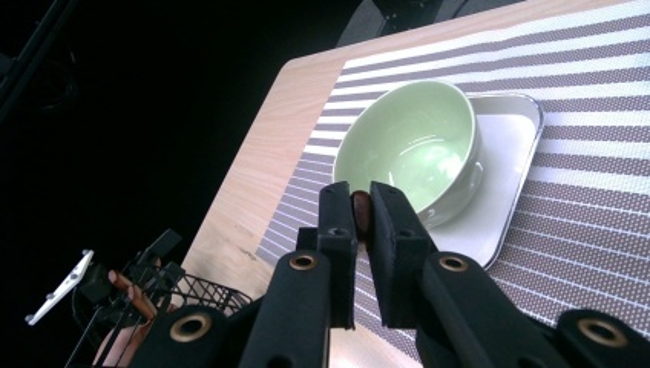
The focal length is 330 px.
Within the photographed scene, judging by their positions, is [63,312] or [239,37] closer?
[63,312]

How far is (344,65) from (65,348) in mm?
1260

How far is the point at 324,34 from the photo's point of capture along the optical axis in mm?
1504

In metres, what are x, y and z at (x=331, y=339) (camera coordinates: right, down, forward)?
(0.007, 0.141, 0.300)

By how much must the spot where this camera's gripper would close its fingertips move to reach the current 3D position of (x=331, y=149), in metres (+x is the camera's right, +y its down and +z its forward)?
(0.000, -0.050, 0.309)

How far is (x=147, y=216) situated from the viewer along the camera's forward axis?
1.126 meters

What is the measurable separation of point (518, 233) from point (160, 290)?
36.9 centimetres

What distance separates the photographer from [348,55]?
49.3cm

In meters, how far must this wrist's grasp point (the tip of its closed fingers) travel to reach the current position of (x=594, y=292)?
0.174

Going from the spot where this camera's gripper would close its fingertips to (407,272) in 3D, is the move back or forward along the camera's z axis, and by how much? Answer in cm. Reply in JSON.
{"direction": "back", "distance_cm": 3.8}

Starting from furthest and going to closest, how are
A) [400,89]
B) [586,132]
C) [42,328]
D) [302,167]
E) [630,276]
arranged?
1. [42,328]
2. [302,167]
3. [400,89]
4. [586,132]
5. [630,276]

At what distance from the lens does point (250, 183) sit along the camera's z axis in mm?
535

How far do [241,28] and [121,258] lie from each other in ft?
2.996

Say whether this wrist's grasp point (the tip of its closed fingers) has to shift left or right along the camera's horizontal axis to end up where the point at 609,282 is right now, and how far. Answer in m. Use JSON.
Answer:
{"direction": "right", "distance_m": 0.152}

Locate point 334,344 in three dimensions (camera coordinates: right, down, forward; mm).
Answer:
(9, 143, 296)

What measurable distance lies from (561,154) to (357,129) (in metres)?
0.154

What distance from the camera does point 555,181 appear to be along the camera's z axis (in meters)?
0.228

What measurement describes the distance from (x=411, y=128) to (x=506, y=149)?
3.06 inches

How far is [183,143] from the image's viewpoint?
3.818 feet

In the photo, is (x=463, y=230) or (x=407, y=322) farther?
(x=463, y=230)

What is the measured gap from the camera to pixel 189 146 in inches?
46.37

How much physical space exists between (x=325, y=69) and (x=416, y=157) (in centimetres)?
28.2

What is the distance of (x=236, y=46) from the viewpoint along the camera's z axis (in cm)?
123.7

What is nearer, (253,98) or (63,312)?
(63,312)

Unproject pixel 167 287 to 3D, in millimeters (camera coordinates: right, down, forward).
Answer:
(-187, 124, 397)

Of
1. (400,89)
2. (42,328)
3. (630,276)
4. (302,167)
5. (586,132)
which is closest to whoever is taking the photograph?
(630,276)

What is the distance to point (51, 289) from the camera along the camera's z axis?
99.7cm
